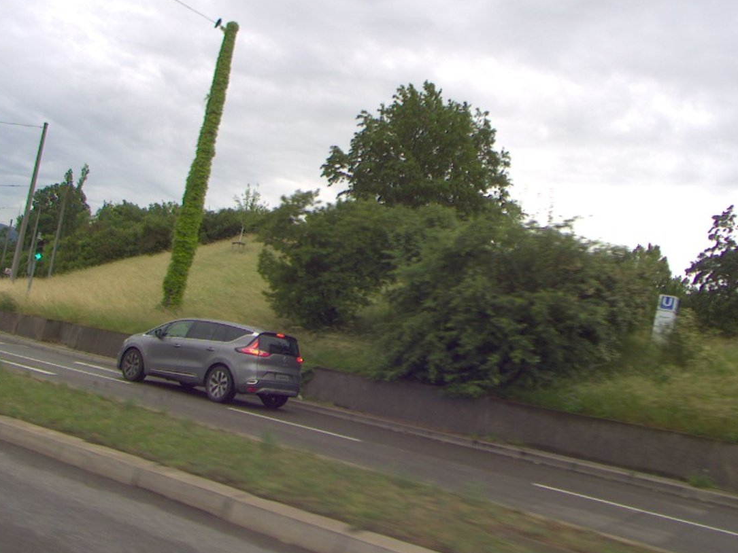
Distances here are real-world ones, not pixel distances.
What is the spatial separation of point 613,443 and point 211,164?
16795mm

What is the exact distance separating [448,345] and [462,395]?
1.10 m

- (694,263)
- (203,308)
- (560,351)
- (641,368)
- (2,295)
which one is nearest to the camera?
(560,351)

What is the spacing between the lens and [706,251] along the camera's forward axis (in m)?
46.5

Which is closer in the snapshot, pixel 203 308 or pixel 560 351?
pixel 560 351

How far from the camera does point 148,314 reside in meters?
24.1

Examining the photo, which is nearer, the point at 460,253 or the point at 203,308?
the point at 460,253

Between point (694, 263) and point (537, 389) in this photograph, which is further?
point (694, 263)

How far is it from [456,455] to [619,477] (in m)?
2.99

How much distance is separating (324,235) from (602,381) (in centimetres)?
836

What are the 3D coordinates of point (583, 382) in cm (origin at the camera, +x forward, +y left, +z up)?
(1493, -481, -231)

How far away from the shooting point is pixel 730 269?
1718 inches

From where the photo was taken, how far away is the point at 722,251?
4284cm

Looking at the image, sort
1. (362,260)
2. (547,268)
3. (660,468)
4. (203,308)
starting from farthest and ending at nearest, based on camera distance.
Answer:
1. (203,308)
2. (362,260)
3. (547,268)
4. (660,468)

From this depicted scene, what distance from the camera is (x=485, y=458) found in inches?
466

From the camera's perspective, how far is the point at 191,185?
77.5 ft

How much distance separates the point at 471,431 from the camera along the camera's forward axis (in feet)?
46.2

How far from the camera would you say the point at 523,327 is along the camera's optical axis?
13.4m

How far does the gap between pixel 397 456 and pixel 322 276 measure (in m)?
9.56

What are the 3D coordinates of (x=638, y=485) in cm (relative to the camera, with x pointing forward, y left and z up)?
(1153, -471, -352)

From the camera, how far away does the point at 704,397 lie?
42.0ft

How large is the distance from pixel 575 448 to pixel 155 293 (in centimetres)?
1988

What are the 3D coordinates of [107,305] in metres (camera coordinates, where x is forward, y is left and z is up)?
(24.58, 9.60, -1.03)
